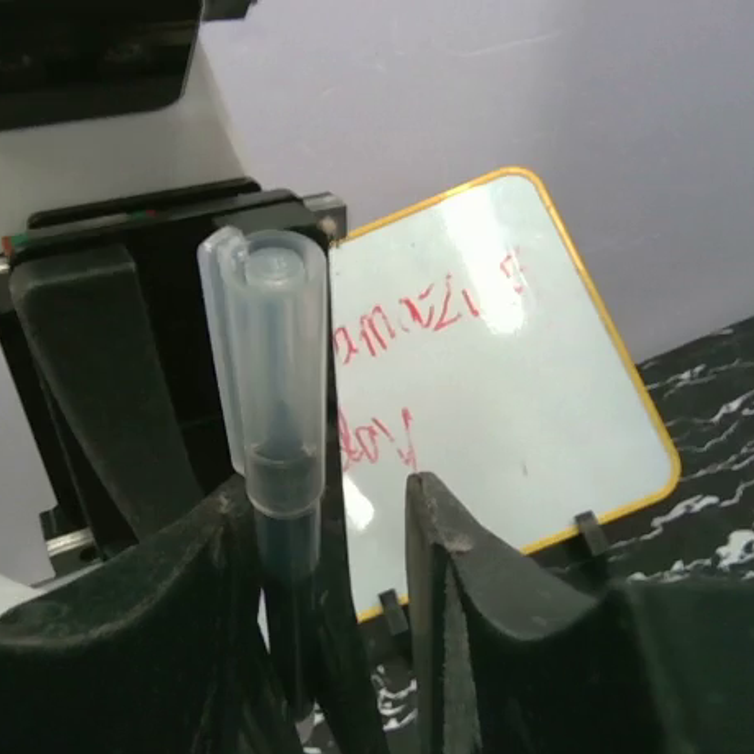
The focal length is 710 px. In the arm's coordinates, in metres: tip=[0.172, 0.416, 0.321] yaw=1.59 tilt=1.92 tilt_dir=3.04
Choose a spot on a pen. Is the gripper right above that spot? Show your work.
Pen: pixel (245, 277)
Where the gripper would land: (335, 492)
Gap right in the image ≈ 0.007 m, ignoring height (the point only appears left of the landing spot because of the viewpoint)
Gap up in the image ≈ -0.029 m, ignoring height (the point only appears above the landing spot because of the viewpoint)
Image right, in the arm's axes = (cos(yaw), sin(yaw)) = (cos(1.59), sin(1.59)) = (-0.019, 1.000)
Image up, in the arm's axes = (-sin(yaw), cos(yaw)) = (-1.000, -0.019)
Move = gap right · image right + gap up · image up = 0.007 · (-0.019, 1.000) + (-0.029) · (-1.000, -0.019) = (0.029, 0.008) m
New position = tip + move = (0.172, 0.416) + (0.029, 0.008) = (0.201, 0.424) m
Length of the move = √(0.029² + 0.008²) = 0.030 m
Lined up (within 0.02 m)? 0.030 ≥ 0.02, so no
